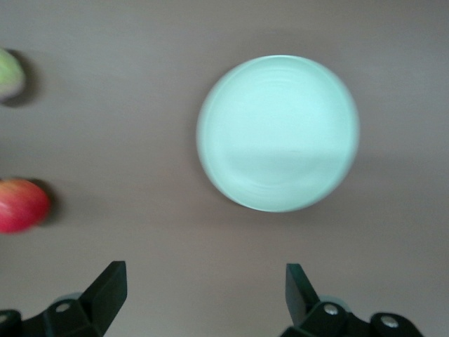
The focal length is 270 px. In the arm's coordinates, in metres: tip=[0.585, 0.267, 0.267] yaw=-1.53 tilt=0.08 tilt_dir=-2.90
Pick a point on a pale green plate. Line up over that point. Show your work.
Pale green plate: at (277, 134)
Spot straight below the gripper: (214, 176)
Offset right in the image ≈ 0.096 m
Offset up in the image ≈ 0.061 m
Image right, in the arm's axes = (cos(yaw), sin(yaw)) = (cos(-1.53), sin(-1.53)) = (0.041, -0.999)
Image up, in the arm's axes = (-sin(yaw), cos(yaw)) = (0.999, 0.041)
Move = offset right · image right + offset up · image up = 0.096 · (0.041, -0.999) + 0.061 · (0.999, 0.041) = (0.065, -0.093) m
New position = tip + move = (0.585, 0.267) + (0.065, -0.093) = (0.650, 0.174) m
Length of the move = √(0.065² + (-0.093)²) = 0.113 m
Lined up before the move (within 0.02 m)? 0.113 ≥ 0.02, so no
